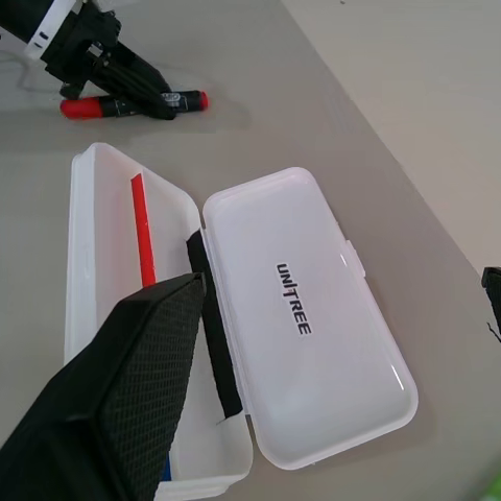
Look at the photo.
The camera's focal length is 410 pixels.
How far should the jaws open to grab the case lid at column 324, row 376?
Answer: about 8.7 cm
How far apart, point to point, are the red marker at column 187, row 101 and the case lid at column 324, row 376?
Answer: about 28.5 cm
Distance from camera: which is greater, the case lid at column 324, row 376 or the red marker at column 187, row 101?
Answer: the red marker
